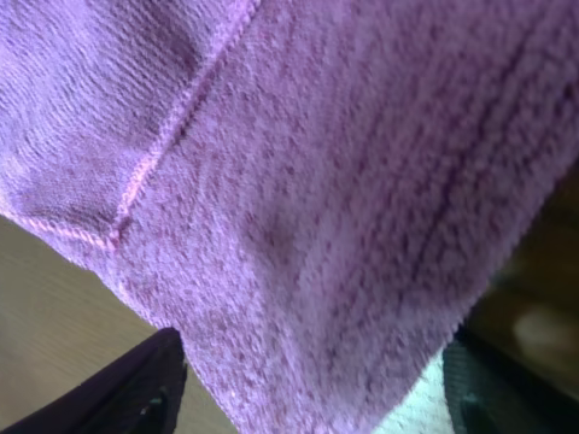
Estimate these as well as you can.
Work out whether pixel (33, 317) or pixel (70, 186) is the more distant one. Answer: pixel (33, 317)
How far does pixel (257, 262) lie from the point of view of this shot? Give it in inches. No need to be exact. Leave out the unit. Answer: 4
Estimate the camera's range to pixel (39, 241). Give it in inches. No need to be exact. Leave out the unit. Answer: 7
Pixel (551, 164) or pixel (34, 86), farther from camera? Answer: pixel (34, 86)
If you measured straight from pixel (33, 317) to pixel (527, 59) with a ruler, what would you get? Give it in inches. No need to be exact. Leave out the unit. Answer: 9
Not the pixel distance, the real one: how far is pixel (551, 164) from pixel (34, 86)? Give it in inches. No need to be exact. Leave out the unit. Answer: 6
